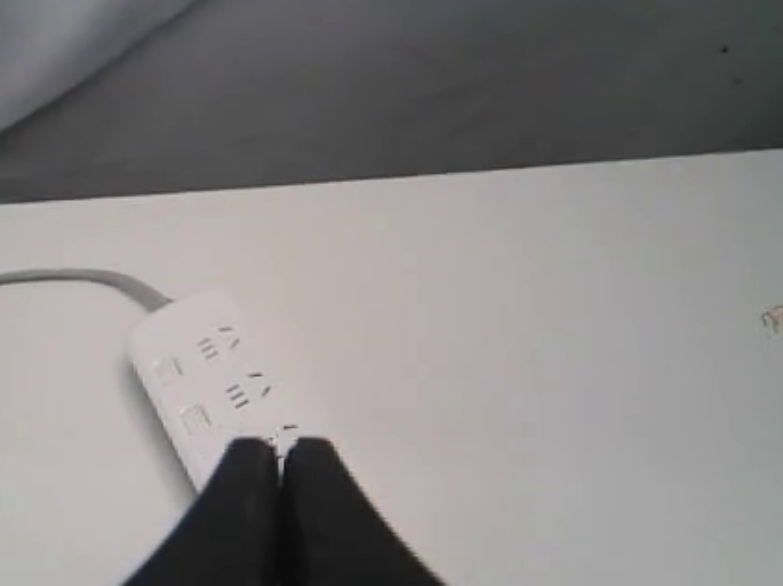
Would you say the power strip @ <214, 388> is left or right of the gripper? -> left
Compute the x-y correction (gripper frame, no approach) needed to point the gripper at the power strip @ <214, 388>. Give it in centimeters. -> left: 2.7, down: 14.6
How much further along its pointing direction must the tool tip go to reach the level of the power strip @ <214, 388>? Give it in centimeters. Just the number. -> 34.6
